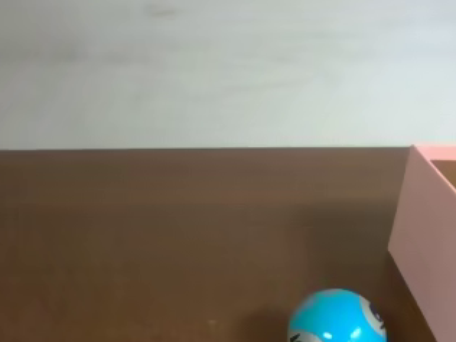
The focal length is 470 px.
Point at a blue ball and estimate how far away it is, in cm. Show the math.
Position in the image: (338, 335)
Opposite edges: (287, 339), (386, 339)
Apparent size = 386 − 287 = 99 px
Actual size ≈ 5.6 cm
Depth = focal length × actual size / apparent size = 470 × 5.6 / 99 = 26.6 cm
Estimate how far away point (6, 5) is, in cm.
52.8
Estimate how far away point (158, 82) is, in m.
0.58
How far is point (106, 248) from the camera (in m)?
0.42
